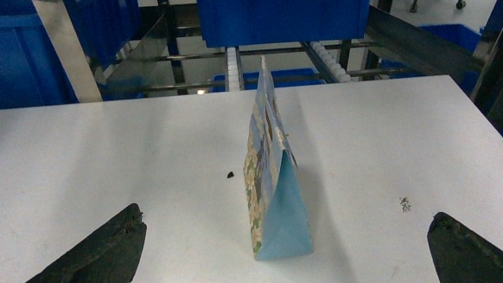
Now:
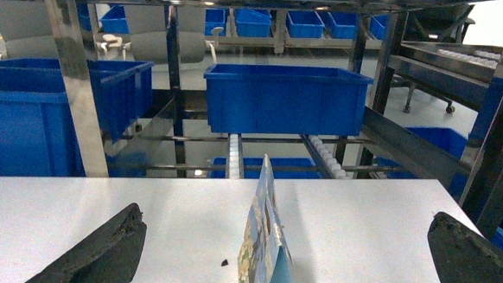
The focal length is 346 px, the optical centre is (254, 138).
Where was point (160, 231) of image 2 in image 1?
[163, 150]
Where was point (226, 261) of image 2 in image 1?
[231, 173]
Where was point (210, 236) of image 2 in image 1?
[213, 150]
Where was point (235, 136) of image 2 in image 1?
[232, 49]
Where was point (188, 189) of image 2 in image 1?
[187, 105]
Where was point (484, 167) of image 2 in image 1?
[499, 59]
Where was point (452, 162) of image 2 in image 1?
[464, 57]
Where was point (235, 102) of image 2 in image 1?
[228, 12]
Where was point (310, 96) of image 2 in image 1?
out of view
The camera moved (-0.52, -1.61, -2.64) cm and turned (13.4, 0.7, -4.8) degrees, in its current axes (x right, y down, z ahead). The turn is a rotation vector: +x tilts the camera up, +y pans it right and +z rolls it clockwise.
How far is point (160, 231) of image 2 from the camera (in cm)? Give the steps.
In image 1: (163, 150)
Lens distortion: small
Without the rotation = (163, 150) rotated by (-13.4, -0.7, 4.8) degrees = (151, 225)
Parallax in x = 151 - 160 = -9 px, too small to triangulate
Estimated depth ≈ 46.9 cm
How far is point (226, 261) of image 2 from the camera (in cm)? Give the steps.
In image 1: (231, 173)
Lens distortion: small
Without the rotation = (231, 173) rotated by (-13.4, -0.7, 4.8) degrees = (219, 256)
Parallax in x = 219 - 226 = -7 px, too small to triangulate
Estimated depth ≈ 42.8 cm
